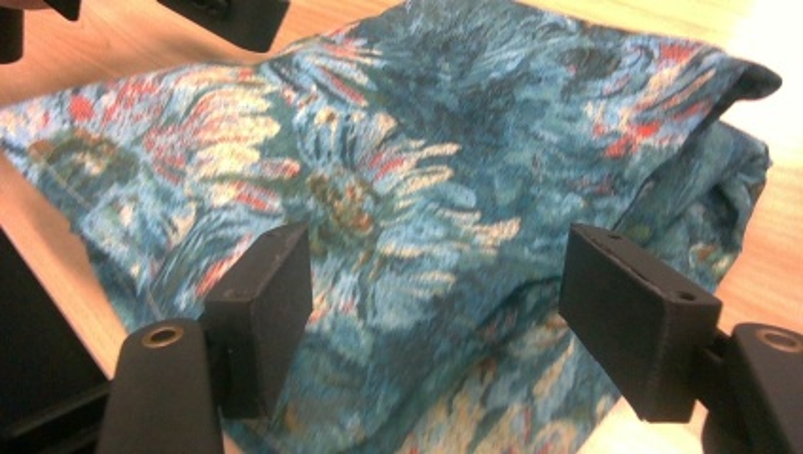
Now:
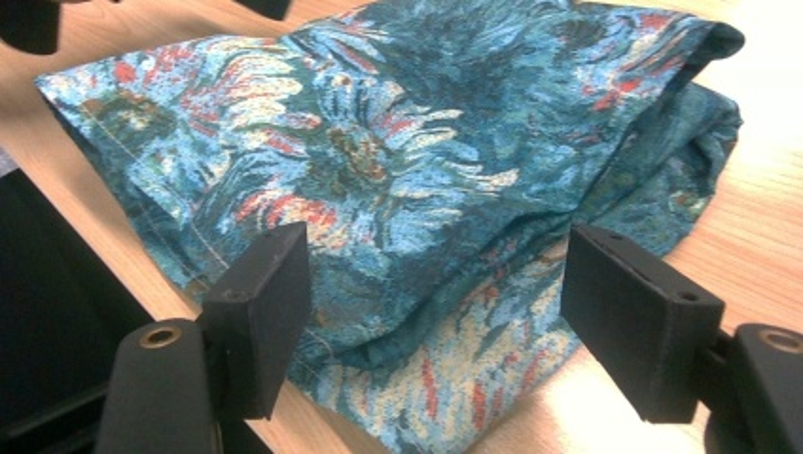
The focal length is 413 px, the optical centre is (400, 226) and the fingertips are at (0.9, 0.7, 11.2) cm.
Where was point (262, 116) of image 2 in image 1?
[232, 165]
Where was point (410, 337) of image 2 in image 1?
[393, 432]
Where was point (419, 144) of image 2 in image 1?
[411, 188]
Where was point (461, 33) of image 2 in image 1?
[460, 54]
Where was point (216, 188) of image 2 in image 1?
[178, 249]
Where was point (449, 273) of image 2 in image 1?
[440, 357]
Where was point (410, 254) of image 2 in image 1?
[396, 330]
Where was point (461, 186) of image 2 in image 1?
[455, 240]
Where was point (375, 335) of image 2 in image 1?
[353, 443]
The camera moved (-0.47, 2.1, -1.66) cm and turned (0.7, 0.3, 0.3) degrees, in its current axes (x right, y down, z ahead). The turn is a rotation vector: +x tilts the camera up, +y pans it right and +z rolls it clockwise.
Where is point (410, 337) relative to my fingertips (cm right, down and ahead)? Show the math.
Match in image 1: (393, 432)
Lens distortion: small
Corrected for the turn = (393, 432) rotated by (-0.7, -0.3, -0.3) degrees = (392, 438)
Shift in y = 438 − 337 = 101 px
Pixels from centre = 438 − 226 = 212 px
Depth = (focal length × move down − pixels from centre × move ahead) ÷ shift = (413 × 2.1 − 212 × (-1.66)) ÷ 101 = (867.3 − (-351.92)) ÷ 101 = 1219.22 ÷ 101 = 12.1 cm
Right of the camera = (x − centre x) × depth ÷ focal length = (410 − 400) × 12.1 ÷ 413 = 0.3 cm
Down from the camera = (y − centre y) × depth ÷ focal length = (337 − 226) × 12.1 ÷ 413 = 3.3 cm
From the fingertips = (right, down, depth) − fingertips = (0.3, 3.3, 12.1) − (0.9, 0.7, 11.2) = (-0.6, 2.6, 0.9) cm
If I closed now, would that point be between the fingertips? no
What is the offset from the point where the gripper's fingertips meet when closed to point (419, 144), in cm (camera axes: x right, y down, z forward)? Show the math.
Match in image 1: (411, 188)
Lens distortion: small
Corrected for the turn = (411, 188) rotated by (-0.7, -0.3, -0.3) degrees = (409, 193)
Shift in y = 193 − 144 = 49 px
Pixels from centre = 193 − 226 = -33 px
Depth = (focal length × move down − pixels from centre × move ahead) ÷ shift = (413 × 2.1 − (-33) × (-1.66)) ÷ 49 = (867.3 − 54.78) ÷ 49 = 812.52 ÷ 49 = 16.6 cm
Right of the camera = (x − centre x) × depth ÷ focal length = (419 − 400) × 16.6 ÷ 413 = 0.8 cm
Down from the camera = (y − centre y) × depth ÷ focal length = (144 − 226) × 16.6 ÷ 413 = -3.3 cm
From the fingertips = (right, down, depth) − fingertips = (0.8, -3.3, 16.6) − (0.9, 0.7, 11.2) = (-0.1, -4.0, 5.4) cm
If I closed now, would that point be between the fingertips? no
